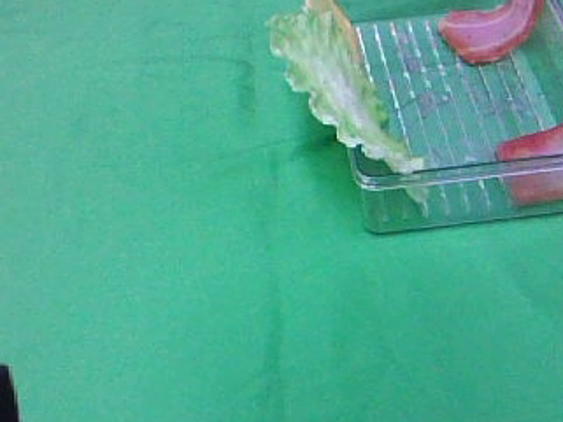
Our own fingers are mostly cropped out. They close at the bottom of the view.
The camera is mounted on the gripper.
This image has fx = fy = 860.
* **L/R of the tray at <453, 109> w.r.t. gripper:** right
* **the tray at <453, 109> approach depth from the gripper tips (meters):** 0.385
